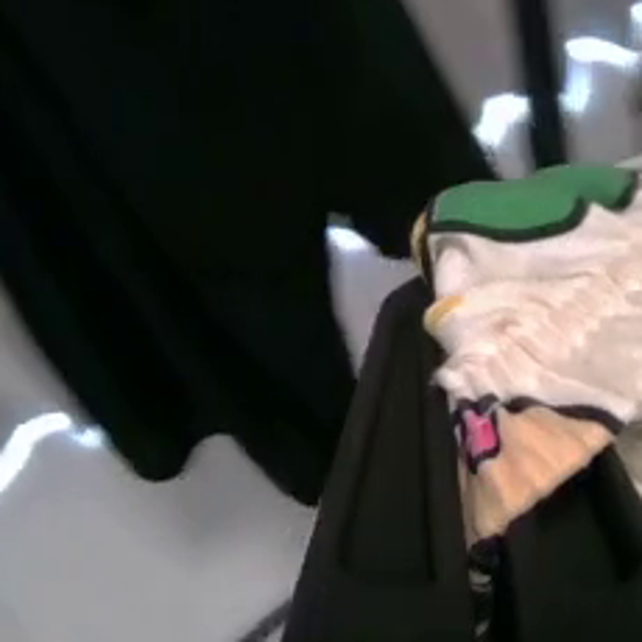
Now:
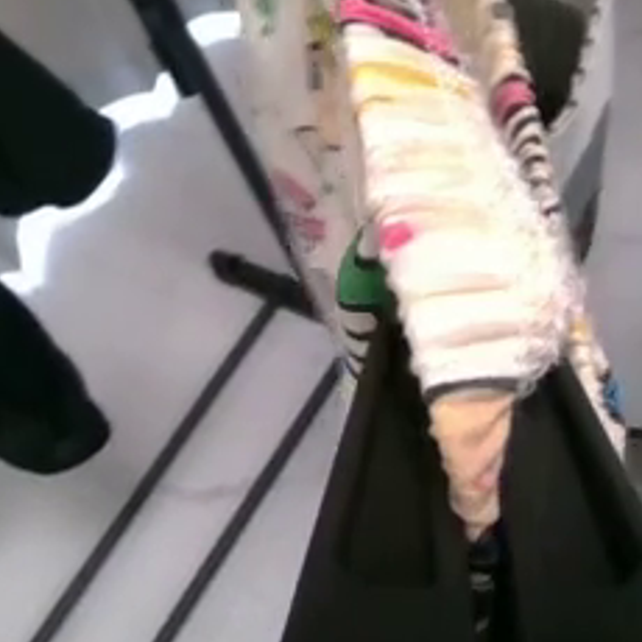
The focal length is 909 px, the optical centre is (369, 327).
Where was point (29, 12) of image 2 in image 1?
hidden
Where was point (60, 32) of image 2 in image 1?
hidden
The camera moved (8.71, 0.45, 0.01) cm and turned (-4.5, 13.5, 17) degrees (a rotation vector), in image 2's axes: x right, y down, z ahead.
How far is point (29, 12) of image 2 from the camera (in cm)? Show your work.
In image 1: hidden, so can't triangulate
Estimated depth ≈ 132.2 cm
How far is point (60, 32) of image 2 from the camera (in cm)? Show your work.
In image 1: hidden, so can't triangulate
Estimated depth ≈ 137.8 cm
